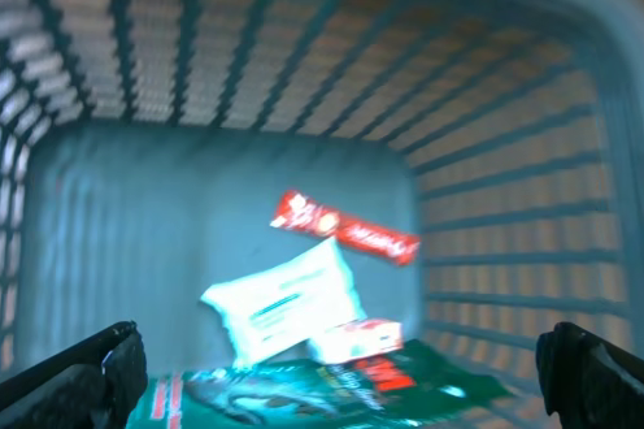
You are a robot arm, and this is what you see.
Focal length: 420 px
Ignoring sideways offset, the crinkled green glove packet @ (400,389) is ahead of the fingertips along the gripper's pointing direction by six inches.
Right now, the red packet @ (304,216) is twelve inches from the gripper tips.
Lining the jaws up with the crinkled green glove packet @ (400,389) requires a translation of two inches right and eight inches down.
